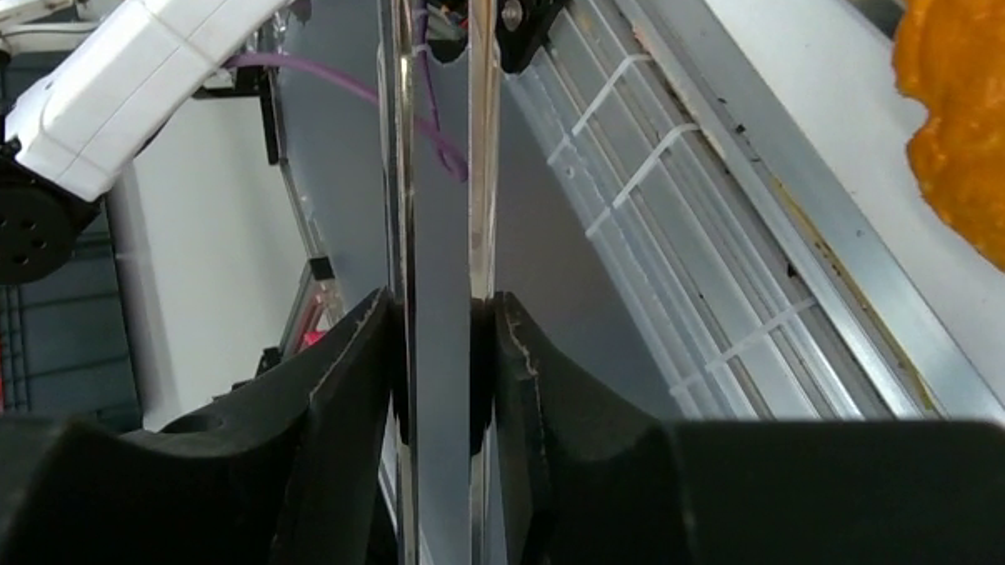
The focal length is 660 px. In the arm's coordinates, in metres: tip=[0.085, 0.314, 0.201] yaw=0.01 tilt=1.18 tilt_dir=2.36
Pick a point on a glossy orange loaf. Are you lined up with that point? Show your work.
Glossy orange loaf: pixel (950, 34)
Where the gripper would land if lowered straight down: (879, 235)
Error right in the picture ≈ 0.039 m
Error up in the picture ≈ 0.065 m
Picture right, in the arm's axes = (cos(yaw), sin(yaw)) = (cos(0.01), sin(0.01)) = (1.000, 0.010)
Picture up, in the arm's axes = (-sin(yaw), cos(yaw)) = (-0.010, 1.000)
Move = error right × picture right + error up × picture up = 0.039 × (1.000, 0.010) + 0.065 × (-0.010, 1.000) = (0.038, 0.065) m
Target = tip + move = (0.085, 0.314) + (0.038, 0.065) = (0.123, 0.379) m
Distance to move = √(0.038² + 0.065²) = 0.075 m
Lined up (within 0.02 m)? 0.075 ≥ 0.02, so no
